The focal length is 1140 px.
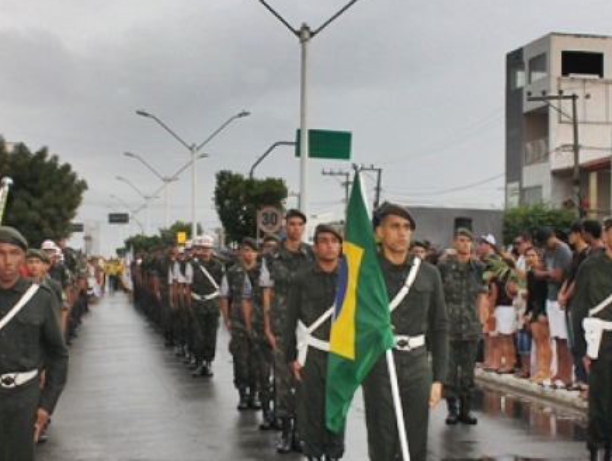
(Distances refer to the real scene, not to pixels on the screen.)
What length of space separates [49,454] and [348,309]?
4849 millimetres

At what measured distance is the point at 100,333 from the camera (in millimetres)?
30268

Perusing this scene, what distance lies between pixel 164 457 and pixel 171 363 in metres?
10.5

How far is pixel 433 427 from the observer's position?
11841mm

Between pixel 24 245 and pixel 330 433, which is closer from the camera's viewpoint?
pixel 24 245

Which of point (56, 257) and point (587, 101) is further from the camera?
point (587, 101)

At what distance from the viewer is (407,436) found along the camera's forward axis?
6.70m

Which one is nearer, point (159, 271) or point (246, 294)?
point (246, 294)

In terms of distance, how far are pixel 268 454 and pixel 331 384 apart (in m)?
3.55

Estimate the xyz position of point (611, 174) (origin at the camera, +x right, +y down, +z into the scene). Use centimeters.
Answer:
(1373, -250, 5076)

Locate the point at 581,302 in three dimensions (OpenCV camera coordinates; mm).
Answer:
(2139, 560, 8737)

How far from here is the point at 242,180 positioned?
166ft

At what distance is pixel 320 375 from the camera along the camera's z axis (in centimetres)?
866

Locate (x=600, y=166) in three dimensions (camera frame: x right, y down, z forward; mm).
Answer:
(13737, -2992, 52780)

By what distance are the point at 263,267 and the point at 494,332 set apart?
583cm

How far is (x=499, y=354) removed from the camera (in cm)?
1683

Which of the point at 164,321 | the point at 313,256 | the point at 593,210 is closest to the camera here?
the point at 313,256

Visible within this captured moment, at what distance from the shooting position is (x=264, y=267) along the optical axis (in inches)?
456

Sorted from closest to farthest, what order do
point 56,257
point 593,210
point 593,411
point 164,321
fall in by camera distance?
point 593,411
point 56,257
point 164,321
point 593,210

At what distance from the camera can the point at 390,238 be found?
274 inches

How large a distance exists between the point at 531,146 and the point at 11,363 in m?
56.5

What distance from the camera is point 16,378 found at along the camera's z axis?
249 inches

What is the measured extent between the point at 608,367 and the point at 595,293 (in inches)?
22.8
